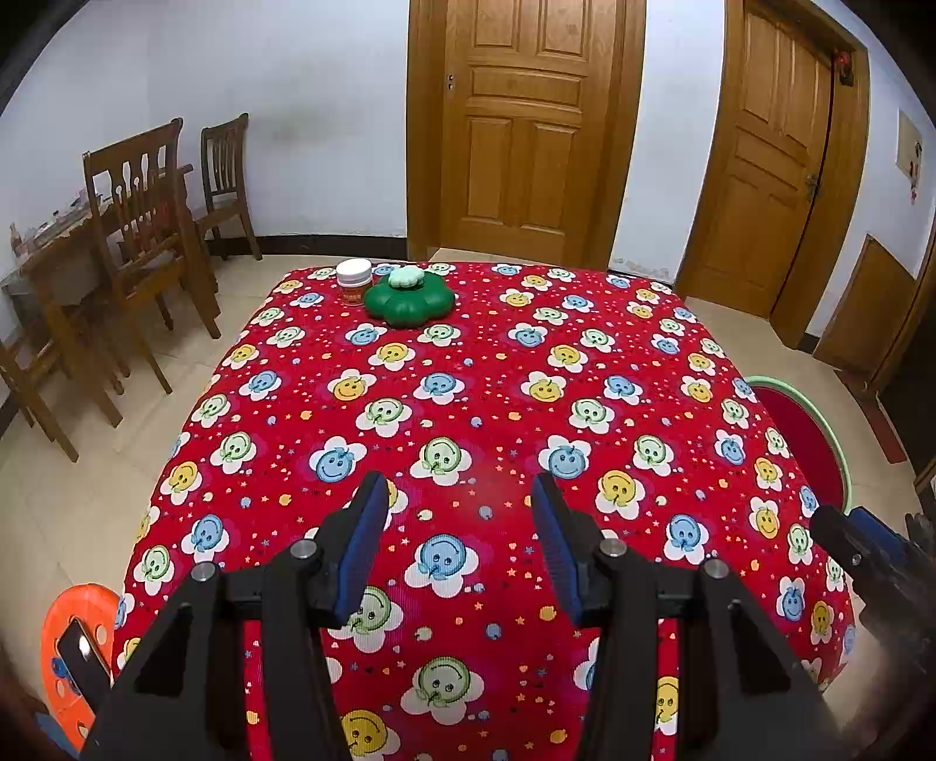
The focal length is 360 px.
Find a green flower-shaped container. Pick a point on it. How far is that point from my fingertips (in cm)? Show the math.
Where the fingertips would meet: pixel (463, 481), depth ≈ 13.1 cm
Green flower-shaped container: pixel (401, 307), depth ≈ 34.4 cm
Forward = object depth − fingertip depth = 34.4 − 13.1 = 21.3 cm
Right of the fingertips ≈ -6.1 cm
Down from the fingertips ≈ -11.3 cm
Total distance = √(forward² + right² + down²) = √(21.3² + (-6.1)² + (-11.3)²) = 24.9 cm
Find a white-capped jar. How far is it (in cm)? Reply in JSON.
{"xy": [355, 278], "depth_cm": 36.2}
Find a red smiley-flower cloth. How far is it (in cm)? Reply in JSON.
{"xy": [589, 379], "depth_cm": 30.4}
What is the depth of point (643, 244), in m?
1.409
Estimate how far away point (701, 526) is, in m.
0.196
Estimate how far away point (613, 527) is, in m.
0.201
